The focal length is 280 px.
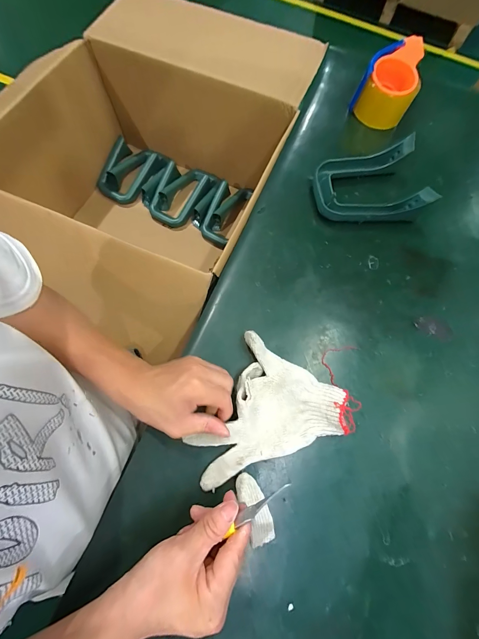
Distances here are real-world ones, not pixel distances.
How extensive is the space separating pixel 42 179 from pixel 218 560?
0.835 meters

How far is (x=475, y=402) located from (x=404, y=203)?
30.2 centimetres

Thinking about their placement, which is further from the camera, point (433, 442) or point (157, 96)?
point (157, 96)

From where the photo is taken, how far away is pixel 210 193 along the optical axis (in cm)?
73.6

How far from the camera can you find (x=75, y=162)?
0.659 metres

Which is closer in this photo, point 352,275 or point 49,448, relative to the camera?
point 49,448

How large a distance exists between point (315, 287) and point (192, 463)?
28.8 cm

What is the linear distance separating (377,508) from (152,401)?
0.952ft

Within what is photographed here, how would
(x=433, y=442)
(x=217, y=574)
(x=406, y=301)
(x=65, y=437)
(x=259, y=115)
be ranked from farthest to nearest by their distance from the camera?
(x=259, y=115)
(x=406, y=301)
(x=433, y=442)
(x=65, y=437)
(x=217, y=574)

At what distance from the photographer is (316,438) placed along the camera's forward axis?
1.124ft

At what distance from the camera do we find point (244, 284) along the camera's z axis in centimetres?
41.3

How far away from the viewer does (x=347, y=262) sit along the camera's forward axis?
425 millimetres

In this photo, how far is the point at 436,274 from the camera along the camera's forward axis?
42.0 centimetres

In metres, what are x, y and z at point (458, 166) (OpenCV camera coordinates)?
(0.388, -0.271, 0.490)

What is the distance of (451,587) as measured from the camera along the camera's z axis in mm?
298

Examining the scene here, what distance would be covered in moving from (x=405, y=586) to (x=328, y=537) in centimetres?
8.8

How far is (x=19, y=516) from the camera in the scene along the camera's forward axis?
0.700 feet

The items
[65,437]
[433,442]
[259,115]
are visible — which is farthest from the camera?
[259,115]

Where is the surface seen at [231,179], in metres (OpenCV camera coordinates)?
(-0.021, -0.390, 0.769)

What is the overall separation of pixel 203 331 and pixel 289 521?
256mm

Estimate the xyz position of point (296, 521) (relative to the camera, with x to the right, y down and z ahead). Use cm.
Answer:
(6.7, 23.7, 32.5)

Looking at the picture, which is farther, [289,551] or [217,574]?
[289,551]

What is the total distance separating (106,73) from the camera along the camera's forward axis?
0.579 m
